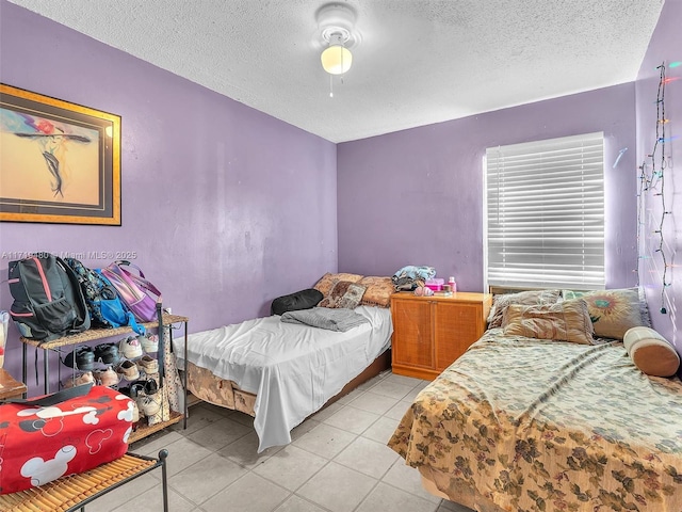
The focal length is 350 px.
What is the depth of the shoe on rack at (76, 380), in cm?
207.4
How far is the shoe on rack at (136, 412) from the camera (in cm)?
221.7
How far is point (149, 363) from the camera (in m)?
2.38
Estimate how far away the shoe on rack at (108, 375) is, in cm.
213.5
